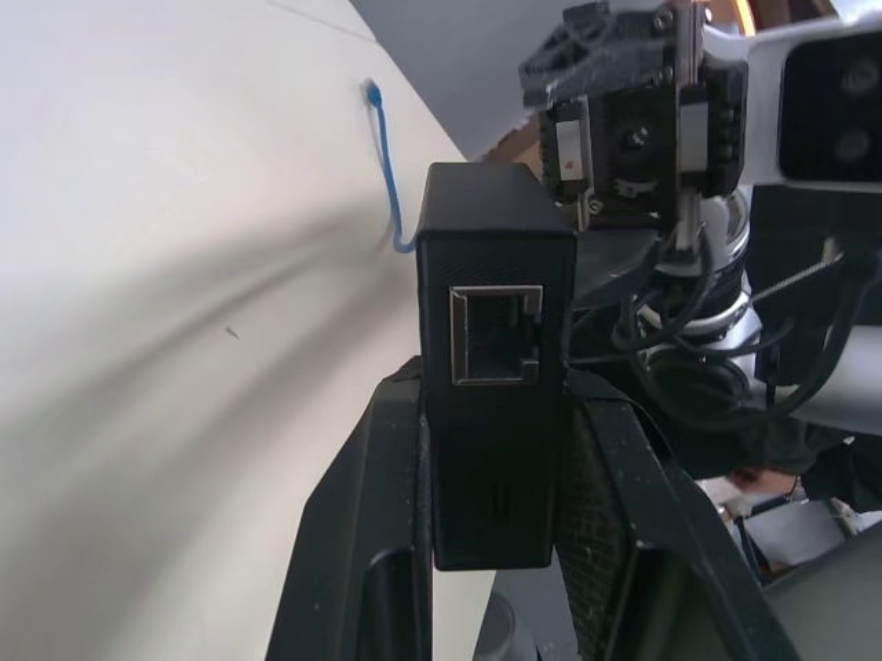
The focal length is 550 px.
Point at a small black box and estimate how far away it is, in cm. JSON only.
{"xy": [494, 241], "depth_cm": 7.5}
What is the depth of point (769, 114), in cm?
14.5
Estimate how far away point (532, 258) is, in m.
0.075
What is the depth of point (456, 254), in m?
0.075
